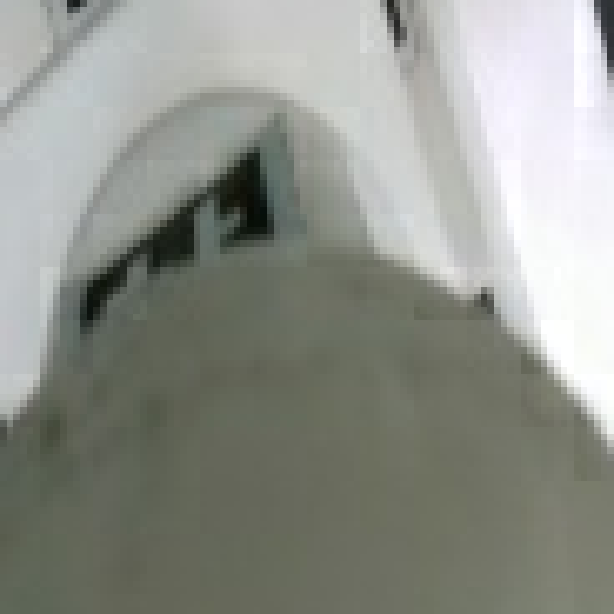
Determine the distance from the spot at pixel <110, 96> to the spot at pixel <377, 156>. (in metres) Leave out the unit.
0.033

Is the spot at pixel <563, 130> farther from the camera than the spot at pixel <110, 96>, or is it the other way around?
spot at pixel <563, 130>

Which is nearer to the camera, would you say: the spot at pixel <377, 156> or the spot at pixel <530, 136>?
spot at pixel <377, 156>

Depth reading at the spot at pixel <196, 43>? (in metres) Leave out the unit.
0.124

Is the spot at pixel <523, 223> less than 0.1 meters away from where the picture was taken? (Y/N)
N

For this image, determine the depth of the spot at pixel <390, 3>. (in metres) Leave out the unit.
0.181

